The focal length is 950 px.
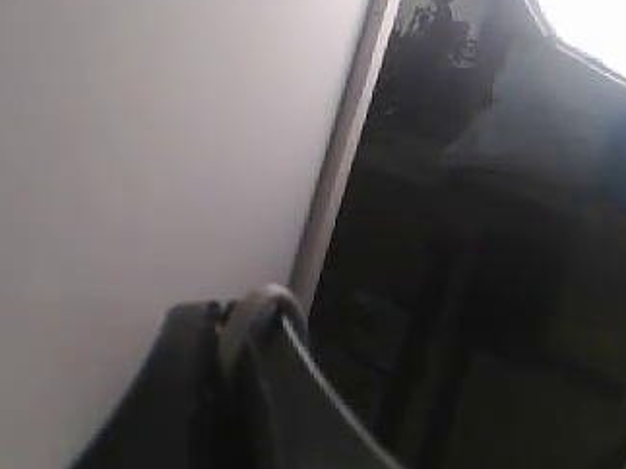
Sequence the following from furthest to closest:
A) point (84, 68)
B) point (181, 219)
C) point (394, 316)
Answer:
point (394, 316), point (181, 219), point (84, 68)

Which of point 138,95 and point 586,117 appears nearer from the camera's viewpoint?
point 138,95

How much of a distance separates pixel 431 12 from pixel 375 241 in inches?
31.64

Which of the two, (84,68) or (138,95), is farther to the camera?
(138,95)

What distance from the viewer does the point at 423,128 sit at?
3285 mm

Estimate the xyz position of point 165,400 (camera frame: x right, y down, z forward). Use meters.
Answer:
(-0.014, 0.016, 0.092)

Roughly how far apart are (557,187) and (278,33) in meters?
1.805

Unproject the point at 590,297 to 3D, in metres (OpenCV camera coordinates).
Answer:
(0.757, 0.164, 2.788)

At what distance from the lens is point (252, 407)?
3.72 inches

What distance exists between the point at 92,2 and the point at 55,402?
484mm

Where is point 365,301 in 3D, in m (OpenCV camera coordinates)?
(0.176, 0.225, 3.371)

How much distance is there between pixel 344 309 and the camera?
3.417 m

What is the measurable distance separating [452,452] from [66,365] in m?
2.211

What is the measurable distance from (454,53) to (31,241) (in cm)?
245.6

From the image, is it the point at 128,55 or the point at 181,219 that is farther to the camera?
the point at 181,219

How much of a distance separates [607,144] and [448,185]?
1.885 feet

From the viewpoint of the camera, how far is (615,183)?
2.732 meters

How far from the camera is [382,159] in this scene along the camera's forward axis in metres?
3.399

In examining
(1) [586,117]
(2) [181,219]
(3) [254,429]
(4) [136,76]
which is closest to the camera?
(3) [254,429]

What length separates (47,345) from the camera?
1058mm

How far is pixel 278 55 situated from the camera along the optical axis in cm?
128.6

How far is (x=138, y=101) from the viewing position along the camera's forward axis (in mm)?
1030

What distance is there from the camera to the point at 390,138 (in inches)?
133.24
